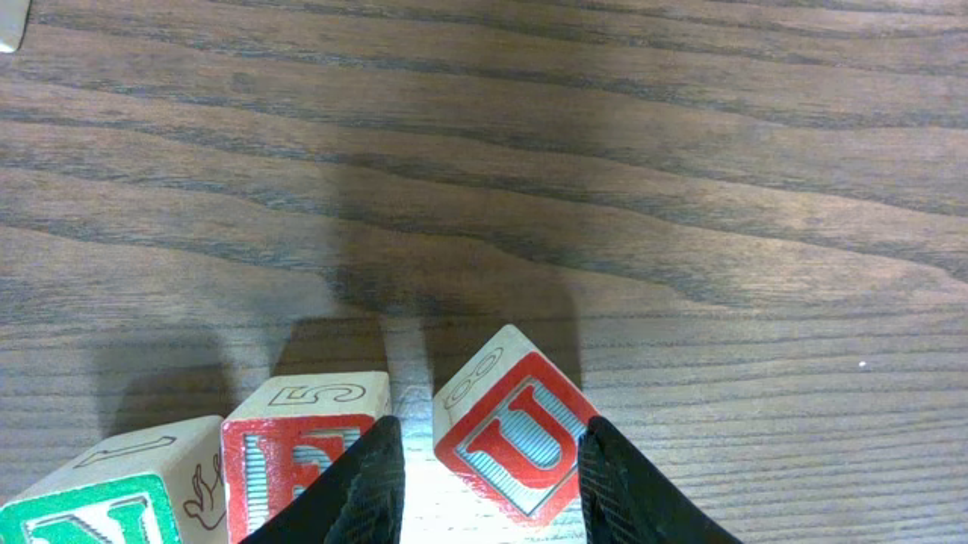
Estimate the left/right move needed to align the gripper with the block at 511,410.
0.6 cm right.
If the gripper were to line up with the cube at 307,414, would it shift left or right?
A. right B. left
B.
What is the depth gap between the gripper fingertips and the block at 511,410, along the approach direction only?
0.6 cm.
